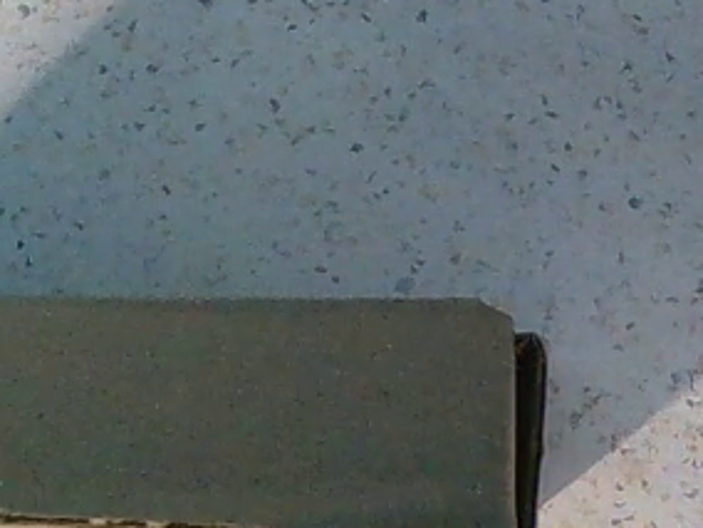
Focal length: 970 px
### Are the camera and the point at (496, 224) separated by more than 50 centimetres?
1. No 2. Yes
1

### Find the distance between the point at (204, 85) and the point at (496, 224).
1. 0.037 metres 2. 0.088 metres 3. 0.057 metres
2

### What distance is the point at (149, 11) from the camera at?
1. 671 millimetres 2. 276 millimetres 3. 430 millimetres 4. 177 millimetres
2

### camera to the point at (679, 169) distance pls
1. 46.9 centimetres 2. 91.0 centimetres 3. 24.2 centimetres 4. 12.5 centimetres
3

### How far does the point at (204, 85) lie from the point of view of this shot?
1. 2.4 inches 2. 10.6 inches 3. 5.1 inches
2

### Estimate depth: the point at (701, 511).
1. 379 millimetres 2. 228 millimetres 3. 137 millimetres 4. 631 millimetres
2

